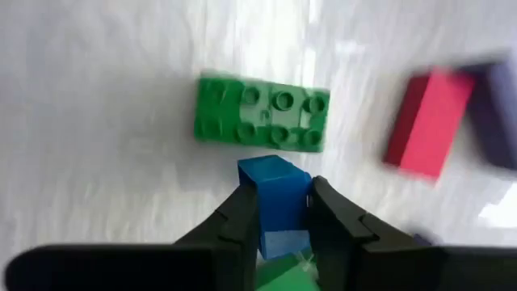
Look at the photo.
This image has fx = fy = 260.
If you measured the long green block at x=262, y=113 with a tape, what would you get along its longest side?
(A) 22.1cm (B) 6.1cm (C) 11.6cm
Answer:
B
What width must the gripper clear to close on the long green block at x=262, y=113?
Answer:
3.0cm
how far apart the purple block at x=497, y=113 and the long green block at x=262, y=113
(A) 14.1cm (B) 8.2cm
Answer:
A
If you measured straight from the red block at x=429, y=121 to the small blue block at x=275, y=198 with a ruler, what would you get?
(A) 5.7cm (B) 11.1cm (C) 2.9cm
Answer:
B
